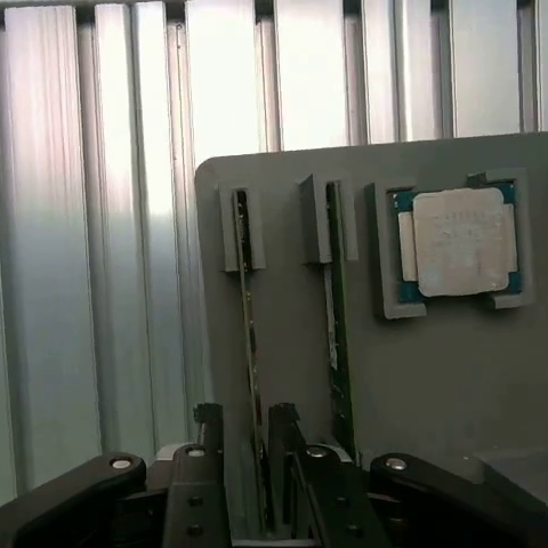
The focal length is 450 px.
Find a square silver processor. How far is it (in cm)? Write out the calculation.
Position in the image: (461, 231)
Endpoints: (461, 188), (468, 293)
Span in pixels = √((468 − 461)² + (293 − 188)²) = 105 px
Actual span ≈ 4.3 cm
Distance from the camera = focal length × actual span / span in pixels = 450 × 4.3 / 105 = 18.4 cm
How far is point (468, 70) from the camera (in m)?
0.203
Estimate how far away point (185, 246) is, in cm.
20.3
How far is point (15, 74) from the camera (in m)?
0.200
